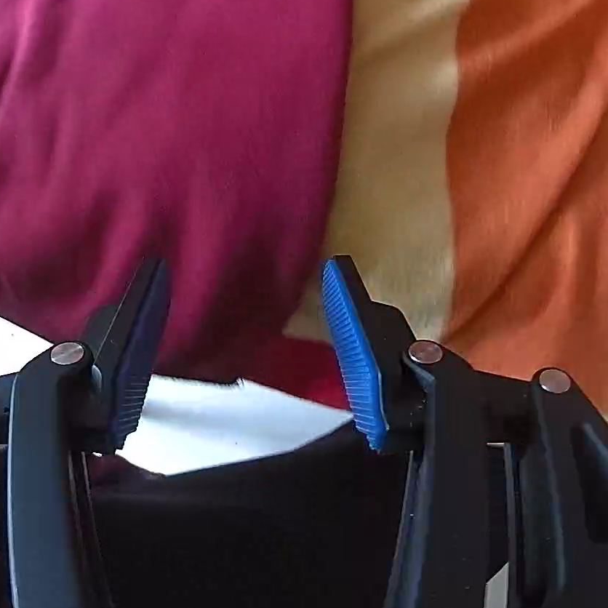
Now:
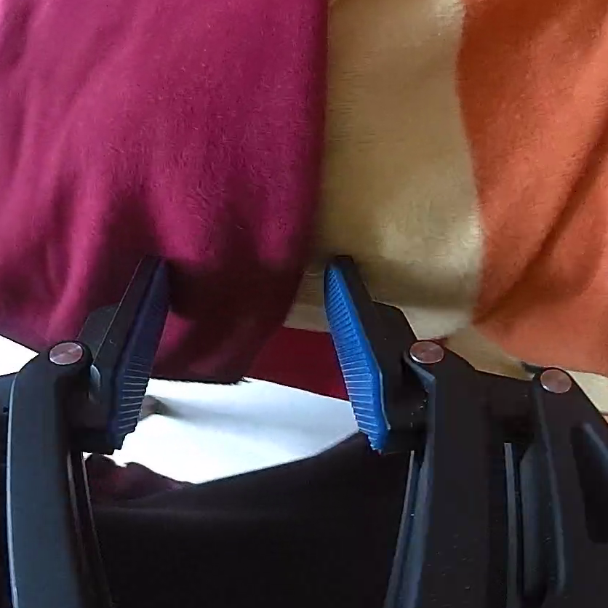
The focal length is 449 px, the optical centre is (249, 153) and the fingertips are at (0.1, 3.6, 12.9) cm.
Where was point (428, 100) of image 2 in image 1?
[420, 157]
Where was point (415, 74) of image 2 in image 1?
[412, 136]
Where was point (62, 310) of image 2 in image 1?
[83, 310]
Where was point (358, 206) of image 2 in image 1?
[354, 241]
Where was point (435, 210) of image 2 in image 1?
[417, 248]
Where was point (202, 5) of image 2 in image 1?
[235, 53]
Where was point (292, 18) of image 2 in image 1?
[314, 81]
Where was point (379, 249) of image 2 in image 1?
[369, 276]
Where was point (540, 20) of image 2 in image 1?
[522, 93]
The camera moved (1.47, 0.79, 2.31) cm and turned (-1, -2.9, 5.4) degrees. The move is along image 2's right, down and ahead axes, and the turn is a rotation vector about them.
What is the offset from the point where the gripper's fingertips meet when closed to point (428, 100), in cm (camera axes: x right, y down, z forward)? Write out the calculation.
Same point in image 1: (420, 157)
Lens distortion: too large to triangulate
Depth by eye ≈ 11.9 cm
Right of the camera ≈ 5.0 cm
Down from the camera ≈ -1.5 cm
From the fingertips = (right, down, depth) − fingertips = (5.0, -1.5, 11.9) − (0.1, 3.6, 12.9) = (4.9, -5.1, -1.0) cm
Between the fingers? no
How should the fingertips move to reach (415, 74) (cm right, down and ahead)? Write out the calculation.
Same point in image 1: (412, 136)
Lens distortion: too large to triangulate
Depth by eye ≈ 12.1 cm
Right of the camera ≈ 4.8 cm
Down from the camera ≈ -2.3 cm
From the fingertips = (right, down, depth) − fingertips = (4.8, -2.3, 12.1) − (0.1, 3.6, 12.9) = (4.7, -5.9, -0.8) cm
Between the fingers? no
